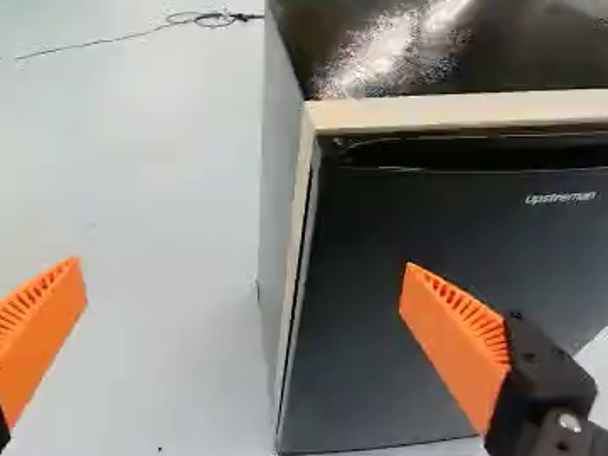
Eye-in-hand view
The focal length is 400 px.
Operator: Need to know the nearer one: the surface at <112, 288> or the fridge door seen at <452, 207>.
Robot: fridge door seen at <452, 207>
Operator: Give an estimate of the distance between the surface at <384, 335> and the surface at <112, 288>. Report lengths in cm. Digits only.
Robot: 82.8
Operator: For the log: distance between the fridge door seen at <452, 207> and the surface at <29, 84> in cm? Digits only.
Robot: 217.5
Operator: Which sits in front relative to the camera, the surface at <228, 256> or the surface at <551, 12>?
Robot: surface at <551, 12>
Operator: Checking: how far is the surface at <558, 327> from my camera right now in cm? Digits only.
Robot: 63.6
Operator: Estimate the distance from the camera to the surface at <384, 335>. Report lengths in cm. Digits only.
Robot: 57.4
